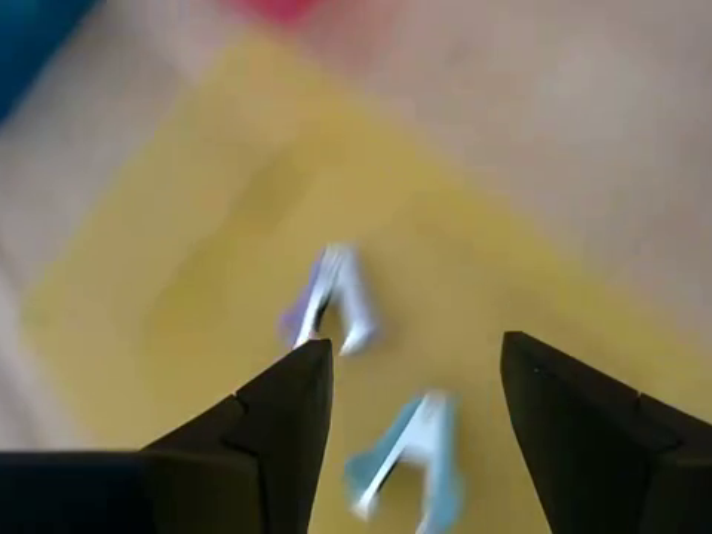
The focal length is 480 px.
Of the two, the point at [629, 33] and the point at [297, 472], the one nearest the camera is the point at [297, 472].
The actual distance between the point at [429, 364] and the point at [297, 472] is close to 155 mm.
The estimated depth of the point at [429, 364] from the camera is 222 mm.
The picture puts the point at [551, 68] at a depth of 227 mm.
Seen from the camera, the point at [525, 284] lies at a depth of 212 mm.
The point at [577, 36] is at a depth of 225 mm.
The distance between the camera and the point at [340, 494] comes out to 227 mm.
